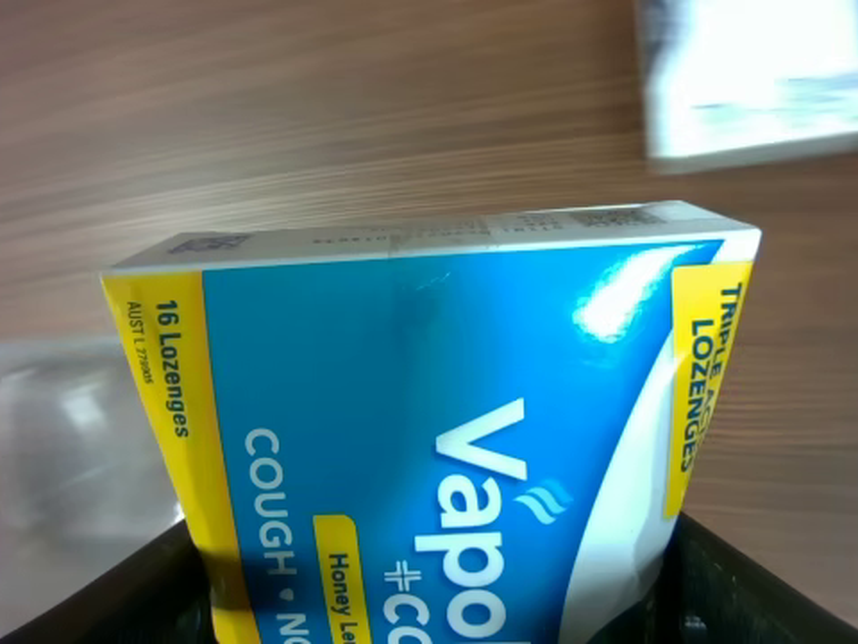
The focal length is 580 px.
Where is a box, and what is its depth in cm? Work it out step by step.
Location: (429, 387)
Opposite edges: (163, 452), (709, 416)
Size in the image = sqrt((709 - 163)^2 + (452 - 416)^2) = 547 px
Physical size ≈ 6.9 cm
Depth = focal length * physical size / size in the image = 580 * 6.9 / 547 = 7.3 cm
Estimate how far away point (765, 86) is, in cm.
21.9
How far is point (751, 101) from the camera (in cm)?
22.1
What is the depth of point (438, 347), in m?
0.069
